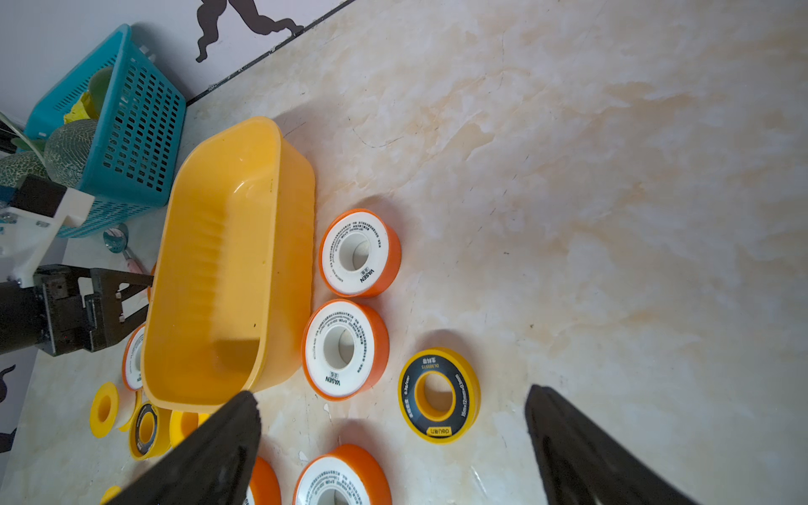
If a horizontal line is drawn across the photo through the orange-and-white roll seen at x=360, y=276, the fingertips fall below it.
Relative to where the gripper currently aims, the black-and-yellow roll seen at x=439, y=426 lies 0.029 meters to the right and 0.100 meters down.
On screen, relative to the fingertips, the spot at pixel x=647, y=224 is higher.
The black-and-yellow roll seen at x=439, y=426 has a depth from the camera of 0.191 meters.
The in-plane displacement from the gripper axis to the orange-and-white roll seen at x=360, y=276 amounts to 0.031 meters to the left and 0.040 meters down.
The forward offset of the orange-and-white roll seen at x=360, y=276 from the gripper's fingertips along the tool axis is 0.137 meters.
